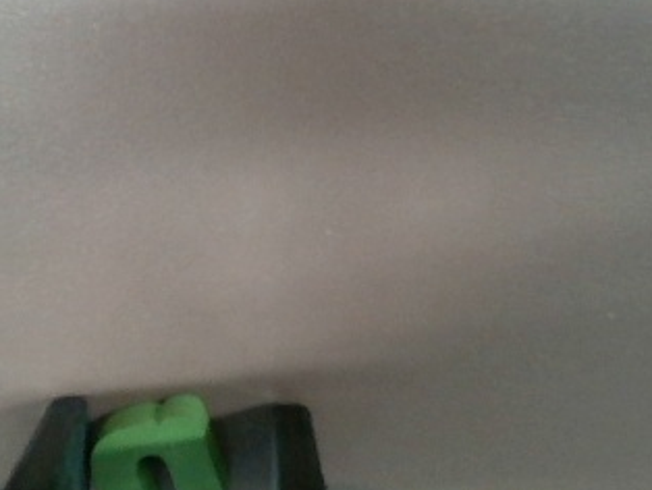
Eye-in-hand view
Compute the depth of point <443, 378> in camera coordinates.
Answer: 6.3 inches
In three-dimensional space, how far apart are point <559, 102> and point <445, 295>?
Answer: 1.6 inches
distance from camera to point <339, 376>?
Answer: 6.2 inches
Report the depth value at point <551, 385>.
Answer: 6.4 inches
I want to know how far point <445, 295> is from the camera.
Answer: 6.1 inches
Guess how far point <468, 92> is from the lens.
Answer: 5.6 inches
